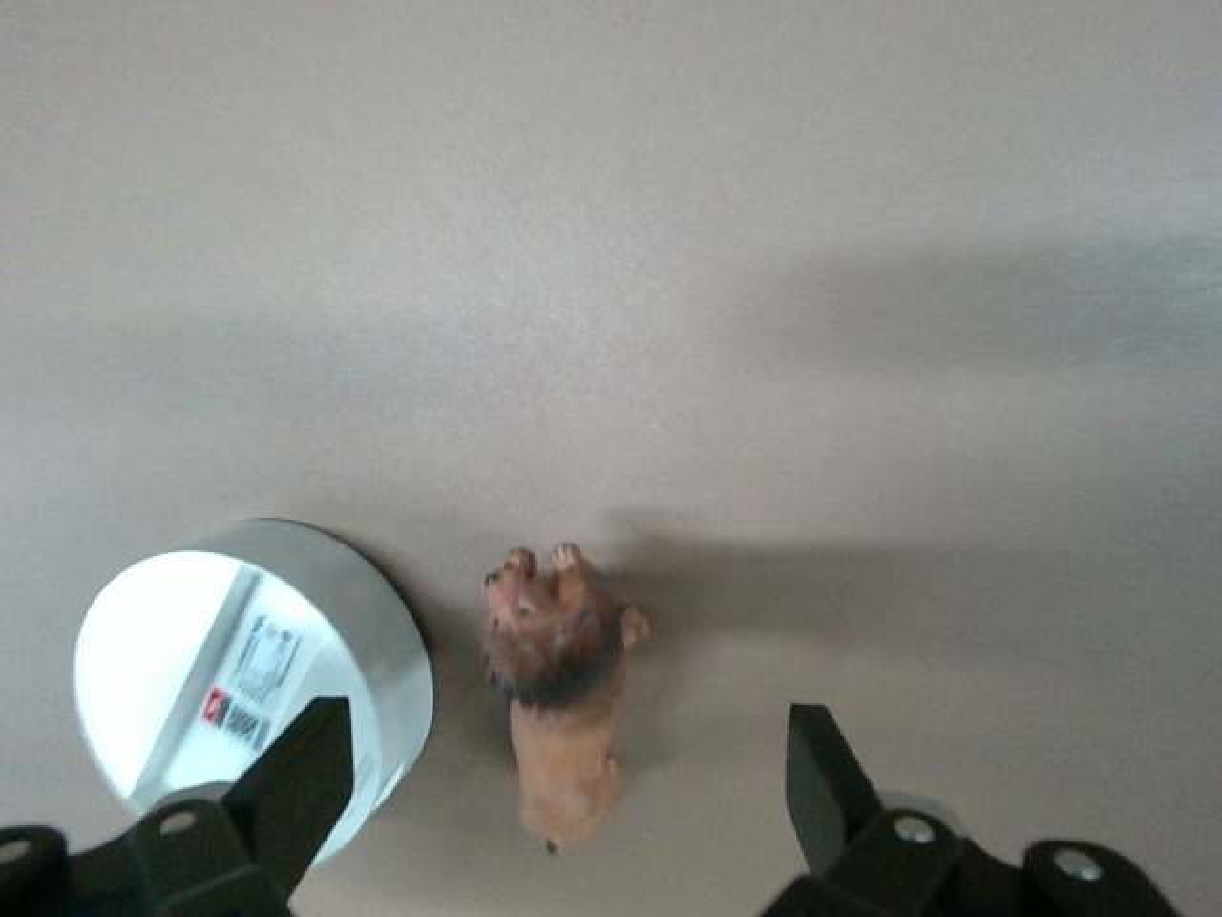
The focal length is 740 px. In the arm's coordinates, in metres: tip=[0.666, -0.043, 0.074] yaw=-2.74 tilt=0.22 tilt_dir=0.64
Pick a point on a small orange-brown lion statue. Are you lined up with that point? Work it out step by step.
Small orange-brown lion statue: pixel (558, 639)
Where the gripper would land: (596, 698)
Gap right in the image ≈ -0.007 m
Gap up in the image ≈ 0.019 m
Image right, in the arm's axes = (cos(yaw), sin(yaw)) = (cos(-2.74), sin(-2.74)) = (-0.920, -0.391)
Image up, in the arm's axes = (-sin(yaw), cos(yaw)) = (0.391, -0.920)
Move = gap right × image right + gap up × image up = -0.007 × (-0.920, -0.391) + 0.019 × (0.391, -0.920) = (0.014, -0.015) m
New position = tip + move = (0.666, -0.043) + (0.014, -0.015) = (0.680, -0.058) m
Distance to move = √(0.014² + (-0.015)²) = 0.021 m
Lined up (within 0.02 m)? 0.021 ≥ 0.02, so no
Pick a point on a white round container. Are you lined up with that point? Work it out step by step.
White round container: pixel (214, 639)
Where the gripper would land: (596, 698)
Gap right in the image ≈ -0.138 m
Gap up in the image ≈ -0.002 m
Image right, in the arm's axes = (cos(yaw), sin(yaw)) = (cos(-2.74), sin(-2.74)) = (-0.920, -0.391)
Image up, in the arm's axes = (-sin(yaw), cos(yaw)) = (0.391, -0.920)
Move = gap right × image right + gap up × image up = -0.138 × (-0.920, -0.391) + (-0.002) × (0.391, -0.920) = (0.126, 0.056) m
New position = tip + move = (0.666, -0.043) + (0.126, 0.056) = (0.792, 0.013) m
Distance to move = √(0.126² + 0.056²) = 0.138 m
Lined up (within 0.02 m)? 0.138 ≥ 0.02, so no
